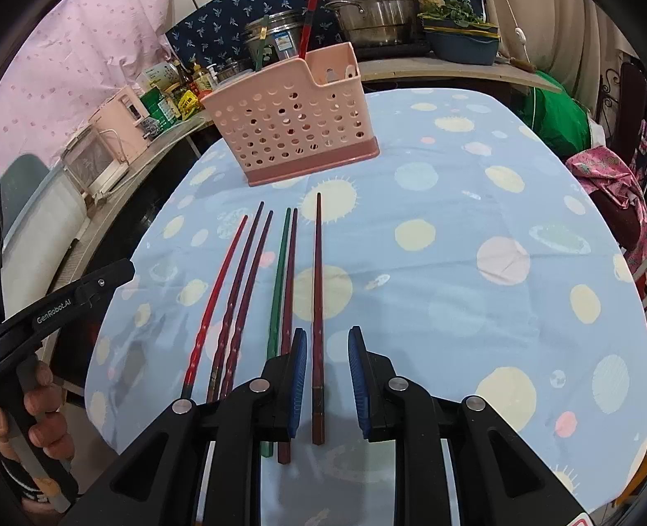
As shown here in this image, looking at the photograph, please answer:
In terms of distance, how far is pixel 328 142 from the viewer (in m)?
0.284

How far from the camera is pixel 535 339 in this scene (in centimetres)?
12.4

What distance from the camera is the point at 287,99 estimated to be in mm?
236

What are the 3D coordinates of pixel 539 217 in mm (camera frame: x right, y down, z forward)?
(205, -46, 175)

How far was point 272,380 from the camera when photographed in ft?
0.268

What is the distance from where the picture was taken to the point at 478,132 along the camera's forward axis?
0.908 ft

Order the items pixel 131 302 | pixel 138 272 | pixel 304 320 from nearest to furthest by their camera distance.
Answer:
1. pixel 304 320
2. pixel 131 302
3. pixel 138 272

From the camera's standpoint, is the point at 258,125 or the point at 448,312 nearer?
the point at 448,312

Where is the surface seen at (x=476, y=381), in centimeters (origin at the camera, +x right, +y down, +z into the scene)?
(9.6, 7.3, 12.6)

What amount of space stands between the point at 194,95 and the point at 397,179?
1.027 metres

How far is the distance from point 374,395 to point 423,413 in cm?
1.8

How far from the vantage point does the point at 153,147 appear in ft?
1.908

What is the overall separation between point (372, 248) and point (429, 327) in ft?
0.271

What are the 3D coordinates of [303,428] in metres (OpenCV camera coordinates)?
(-0.014, 0.109, 0.142)

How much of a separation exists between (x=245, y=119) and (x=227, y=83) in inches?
26.36

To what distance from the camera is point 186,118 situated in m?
0.791

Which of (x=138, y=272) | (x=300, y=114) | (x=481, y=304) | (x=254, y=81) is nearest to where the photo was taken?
(x=481, y=304)

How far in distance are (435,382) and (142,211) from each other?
2.534 ft

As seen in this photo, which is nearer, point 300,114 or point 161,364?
point 161,364

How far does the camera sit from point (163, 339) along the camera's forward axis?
0.225 metres

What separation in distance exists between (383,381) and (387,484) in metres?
0.096

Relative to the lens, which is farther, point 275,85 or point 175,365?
point 275,85

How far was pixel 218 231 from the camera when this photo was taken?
11.83 inches
